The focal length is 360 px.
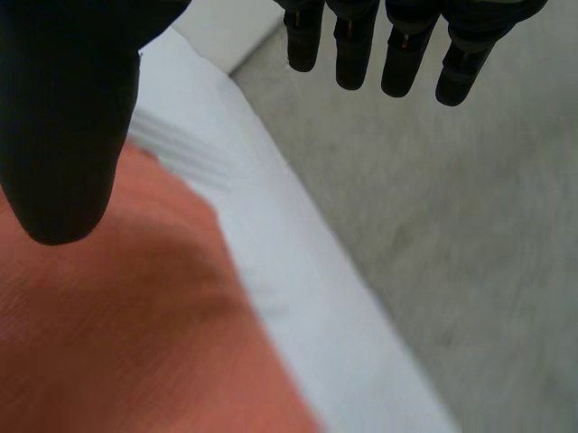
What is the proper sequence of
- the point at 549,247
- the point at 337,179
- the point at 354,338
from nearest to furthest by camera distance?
the point at 354,338 → the point at 549,247 → the point at 337,179

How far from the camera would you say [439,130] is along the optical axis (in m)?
0.651

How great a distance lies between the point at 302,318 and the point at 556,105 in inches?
21.27

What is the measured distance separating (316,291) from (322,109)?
464mm

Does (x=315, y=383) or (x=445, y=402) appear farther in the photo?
(x=445, y=402)

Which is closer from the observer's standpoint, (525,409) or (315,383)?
(315,383)

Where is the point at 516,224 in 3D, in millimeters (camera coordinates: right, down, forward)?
(371, 17, 569)

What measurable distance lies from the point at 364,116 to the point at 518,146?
282 millimetres

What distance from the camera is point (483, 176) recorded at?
0.603 meters

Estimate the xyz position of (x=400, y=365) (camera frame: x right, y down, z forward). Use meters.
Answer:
(0.175, 0.233, 0.540)

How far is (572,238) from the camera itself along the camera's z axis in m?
0.530

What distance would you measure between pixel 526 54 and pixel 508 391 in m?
0.552

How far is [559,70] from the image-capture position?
22.54 inches

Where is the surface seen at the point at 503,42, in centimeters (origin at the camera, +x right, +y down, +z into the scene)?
(38.3, -30.1, 62.0)

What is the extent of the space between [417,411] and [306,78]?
684mm

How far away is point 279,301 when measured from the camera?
0.363m

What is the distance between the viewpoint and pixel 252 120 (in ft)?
2.615

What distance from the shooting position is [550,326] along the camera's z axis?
1.728ft

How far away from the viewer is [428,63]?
2.232 ft

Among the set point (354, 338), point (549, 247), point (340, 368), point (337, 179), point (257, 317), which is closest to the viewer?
point (257, 317)

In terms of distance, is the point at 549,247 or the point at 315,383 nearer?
the point at 315,383

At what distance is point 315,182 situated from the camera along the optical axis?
2.497 feet

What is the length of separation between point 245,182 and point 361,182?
29.7cm
